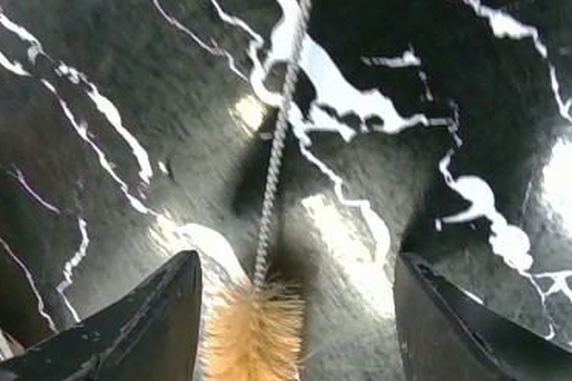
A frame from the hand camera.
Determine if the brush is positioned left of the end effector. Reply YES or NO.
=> YES
